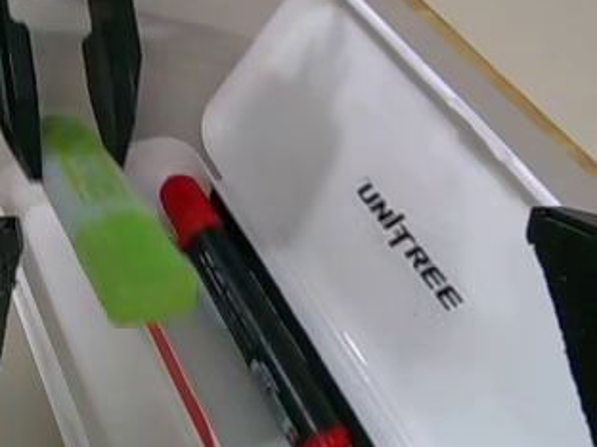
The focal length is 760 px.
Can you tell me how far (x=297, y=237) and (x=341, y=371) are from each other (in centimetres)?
5.1

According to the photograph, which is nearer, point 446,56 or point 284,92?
point 284,92

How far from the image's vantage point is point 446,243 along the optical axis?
244 mm

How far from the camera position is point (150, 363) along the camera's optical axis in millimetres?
266

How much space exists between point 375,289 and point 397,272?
0.011m

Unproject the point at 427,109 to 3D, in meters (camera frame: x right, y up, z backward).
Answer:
(0.042, 0.038, -0.250)

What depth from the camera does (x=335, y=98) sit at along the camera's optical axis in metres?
0.273

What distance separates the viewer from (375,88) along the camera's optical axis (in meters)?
0.263

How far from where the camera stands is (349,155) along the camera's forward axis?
26.9 centimetres

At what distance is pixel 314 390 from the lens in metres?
0.260

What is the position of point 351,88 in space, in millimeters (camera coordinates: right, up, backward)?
(18, 48, -269)

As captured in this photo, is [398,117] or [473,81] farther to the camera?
[473,81]

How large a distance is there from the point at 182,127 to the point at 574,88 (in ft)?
0.785

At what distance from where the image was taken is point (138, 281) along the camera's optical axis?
0.214 meters

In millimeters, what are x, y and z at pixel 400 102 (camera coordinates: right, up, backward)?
(34, 41, -256)

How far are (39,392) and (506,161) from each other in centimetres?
16.9

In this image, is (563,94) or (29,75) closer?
(29,75)

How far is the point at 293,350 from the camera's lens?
0.268m

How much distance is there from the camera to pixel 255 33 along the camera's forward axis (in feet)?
1.343

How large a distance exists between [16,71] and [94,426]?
122mm

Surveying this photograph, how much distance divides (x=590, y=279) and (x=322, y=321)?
0.187m
